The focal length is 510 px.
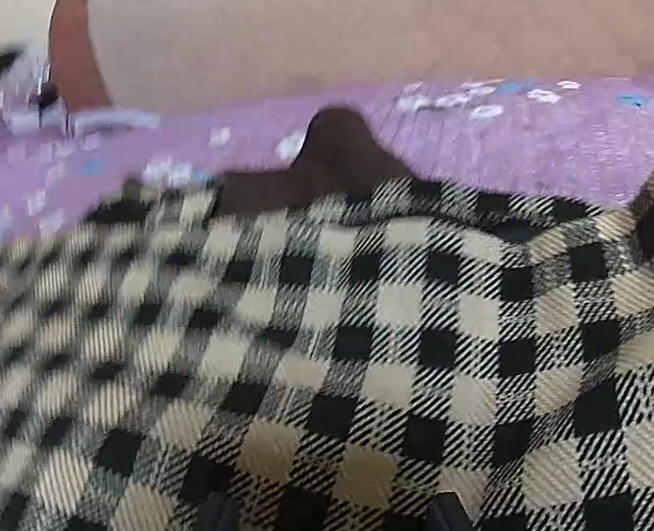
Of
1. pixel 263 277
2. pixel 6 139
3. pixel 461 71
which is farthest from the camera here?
pixel 6 139

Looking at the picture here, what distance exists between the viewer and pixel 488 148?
0.898 feet

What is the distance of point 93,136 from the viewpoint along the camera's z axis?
465 mm

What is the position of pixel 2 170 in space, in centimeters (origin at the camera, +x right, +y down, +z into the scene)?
(-33.3, -11.6, 44.9)

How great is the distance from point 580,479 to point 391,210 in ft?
0.39

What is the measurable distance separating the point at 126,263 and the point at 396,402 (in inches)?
5.24

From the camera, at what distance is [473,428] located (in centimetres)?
12.8

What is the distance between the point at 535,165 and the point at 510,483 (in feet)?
0.62

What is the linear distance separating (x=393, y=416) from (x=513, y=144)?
200 millimetres

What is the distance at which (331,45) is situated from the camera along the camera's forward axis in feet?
1.32

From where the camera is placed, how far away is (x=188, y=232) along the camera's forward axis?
0.22 meters

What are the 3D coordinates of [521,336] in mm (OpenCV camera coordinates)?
(58, 20, 144)

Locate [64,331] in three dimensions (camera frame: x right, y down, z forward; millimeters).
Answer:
(-105, 22, 183)

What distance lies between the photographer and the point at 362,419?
0.14 m

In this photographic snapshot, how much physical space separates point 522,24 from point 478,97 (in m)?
0.09

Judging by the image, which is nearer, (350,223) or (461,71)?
(350,223)

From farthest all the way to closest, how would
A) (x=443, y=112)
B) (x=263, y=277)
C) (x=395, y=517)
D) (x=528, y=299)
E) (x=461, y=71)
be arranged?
(x=461, y=71) → (x=443, y=112) → (x=263, y=277) → (x=528, y=299) → (x=395, y=517)

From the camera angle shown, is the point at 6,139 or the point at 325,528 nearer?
the point at 325,528

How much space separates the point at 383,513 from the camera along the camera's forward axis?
4.52 inches

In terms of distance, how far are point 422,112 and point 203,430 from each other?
0.854 feet

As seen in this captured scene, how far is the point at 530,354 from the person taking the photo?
0.452 feet

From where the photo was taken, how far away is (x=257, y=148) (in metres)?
0.33

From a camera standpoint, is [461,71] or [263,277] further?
[461,71]
